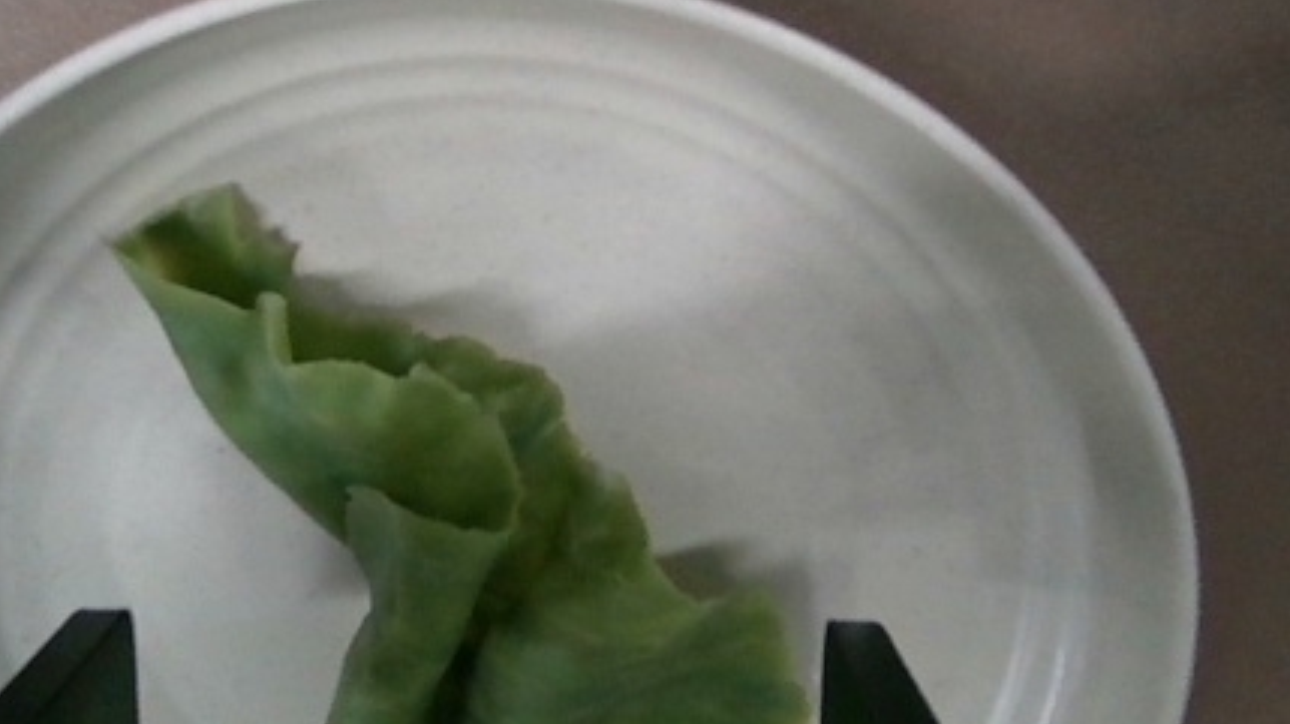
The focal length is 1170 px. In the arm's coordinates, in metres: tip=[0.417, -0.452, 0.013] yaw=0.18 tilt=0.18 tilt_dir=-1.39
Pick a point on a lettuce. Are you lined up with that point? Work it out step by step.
Lettuce: at (467, 644)
Where the gripper would land: (480, 675)
Error right in the image ≈ -0.002 m
Error up in the image ≈ 0.007 m
Image right, in the arm's axes = (cos(yaw), sin(yaw)) = (cos(0.18), sin(0.18)) = (0.984, 0.179)
Image up, in the arm's axes = (-sin(yaw), cos(yaw)) = (-0.179, 0.984)
Move = error right × image right + error up × image up = -0.002 × (0.984, 0.179) + 0.007 × (-0.179, 0.984) = (-0.003, 0.007) m
Goal = tip + move = (0.417, -0.452) + (-0.003, 0.007) = (0.414, -0.445) m
Distance to move = √((-0.003)² + 0.007²) = 0.008 m
Lined up (within 0.02 m)? 0.008 < 0.02, so yes
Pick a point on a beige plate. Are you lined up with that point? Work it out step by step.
Beige plate: at (906, 313)
Where the gripper would land: (480, 675)
Error right in the image ≈ 0.060 m
Error up in the image ≈ 0.050 m
Image right, in the arm's axes = (cos(yaw), sin(yaw)) = (cos(0.18), sin(0.18)) = (0.984, 0.179)
Image up, in the arm's axes = (-sin(yaw), cos(yaw)) = (-0.179, 0.984)
Move = error right × image right + error up × image up = 0.060 × (0.984, 0.179) + 0.050 × (-0.179, 0.984) = (0.050, 0.060) m
Goal = tip + move = (0.417, -0.452) + (0.050, 0.060) = (0.467, -0.392) m
Distance to move = √(0.050² + 0.060²) = 0.078 m
Lined up (within 0.02 m)? 0.078 ≥ 0.02, so no
